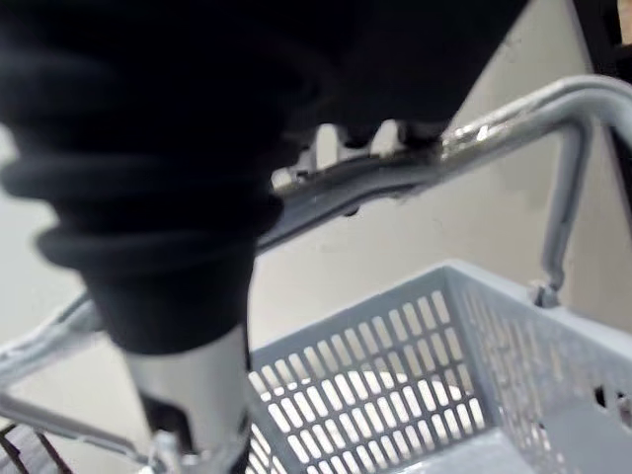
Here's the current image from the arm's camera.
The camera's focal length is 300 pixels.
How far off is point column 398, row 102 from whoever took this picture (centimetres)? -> 7.5cm
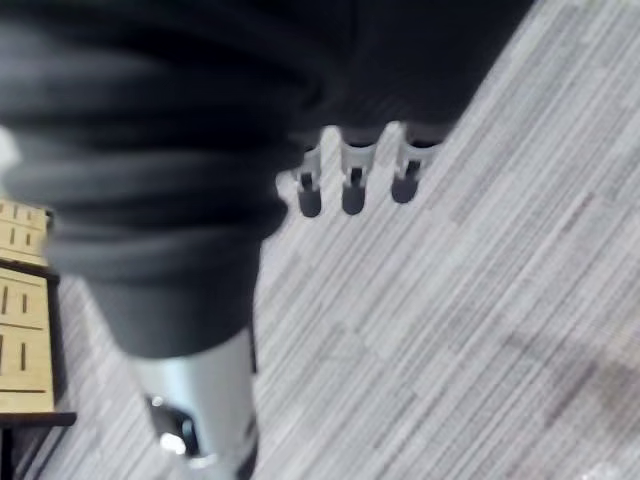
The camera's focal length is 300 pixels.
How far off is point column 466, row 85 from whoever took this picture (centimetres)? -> 8.1cm
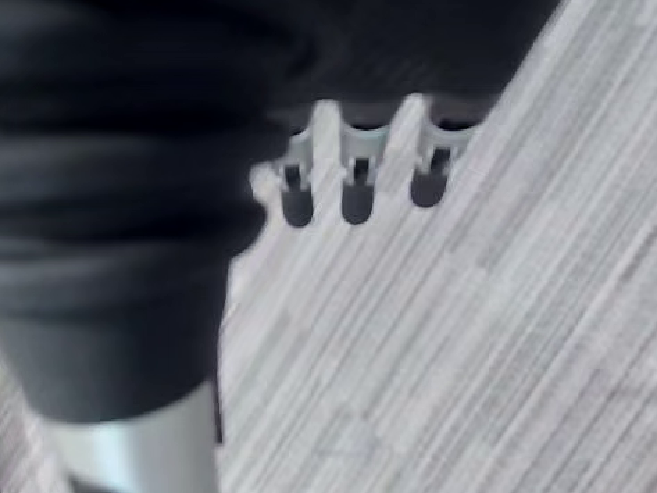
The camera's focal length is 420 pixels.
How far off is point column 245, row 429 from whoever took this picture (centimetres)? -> 72.2cm
